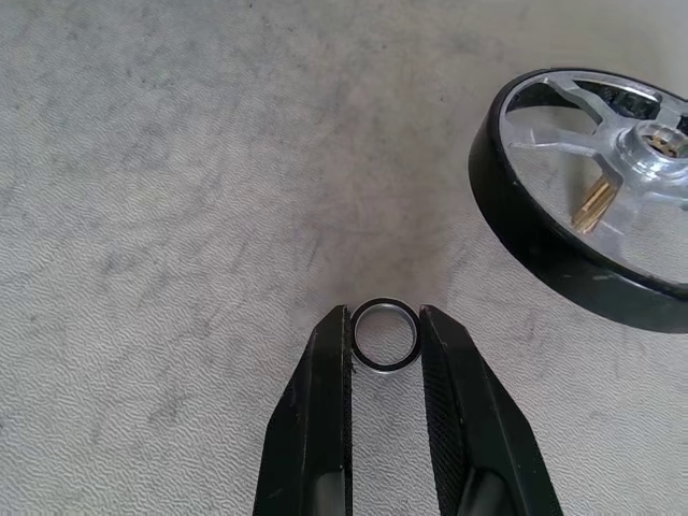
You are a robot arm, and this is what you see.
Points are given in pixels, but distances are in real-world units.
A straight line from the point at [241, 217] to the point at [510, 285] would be 8.1 cm long.
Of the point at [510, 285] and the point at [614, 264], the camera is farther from the point at [510, 285].
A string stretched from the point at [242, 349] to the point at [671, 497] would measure 11.7 cm.
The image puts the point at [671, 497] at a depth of 11.0 cm.
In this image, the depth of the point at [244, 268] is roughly 11.7 cm.
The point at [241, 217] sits 12.2 cm from the camera.
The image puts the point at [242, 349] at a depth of 10.8 cm.
